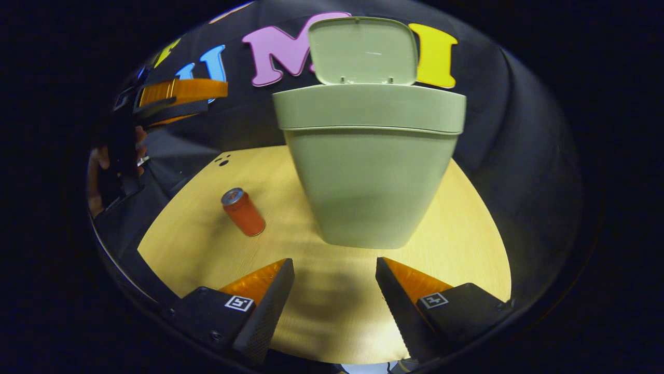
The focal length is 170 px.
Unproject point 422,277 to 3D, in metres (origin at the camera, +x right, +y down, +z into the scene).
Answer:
(0.068, 0.073, 0.097)

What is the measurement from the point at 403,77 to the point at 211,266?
1.973ft

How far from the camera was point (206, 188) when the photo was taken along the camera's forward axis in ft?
1.710

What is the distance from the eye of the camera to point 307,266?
274 millimetres

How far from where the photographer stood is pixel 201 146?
67.8 centimetres

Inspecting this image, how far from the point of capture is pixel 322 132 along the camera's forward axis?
0.480 ft

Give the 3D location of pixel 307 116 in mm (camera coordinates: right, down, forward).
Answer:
(-23, -78, 135)

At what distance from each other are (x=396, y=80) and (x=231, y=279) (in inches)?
21.64

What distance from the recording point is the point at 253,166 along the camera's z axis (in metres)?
0.594

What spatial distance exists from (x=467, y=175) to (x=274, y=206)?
824mm

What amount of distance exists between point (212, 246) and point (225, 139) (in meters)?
0.613

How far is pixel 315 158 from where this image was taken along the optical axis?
17.3 cm

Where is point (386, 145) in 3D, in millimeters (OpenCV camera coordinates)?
(50, -49, 144)

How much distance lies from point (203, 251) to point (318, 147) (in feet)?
1.335

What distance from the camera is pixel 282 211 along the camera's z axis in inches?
15.45

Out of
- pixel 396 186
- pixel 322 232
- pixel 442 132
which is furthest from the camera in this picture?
pixel 322 232

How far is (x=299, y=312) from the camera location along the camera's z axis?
201 mm

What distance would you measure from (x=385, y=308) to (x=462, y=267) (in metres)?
0.175

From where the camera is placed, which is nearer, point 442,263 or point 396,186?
point 396,186

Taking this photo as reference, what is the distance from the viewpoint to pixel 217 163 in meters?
0.685

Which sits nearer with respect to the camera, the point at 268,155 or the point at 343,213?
the point at 343,213

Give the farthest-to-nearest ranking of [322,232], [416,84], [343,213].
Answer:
[416,84] → [322,232] → [343,213]

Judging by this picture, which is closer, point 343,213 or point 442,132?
point 442,132
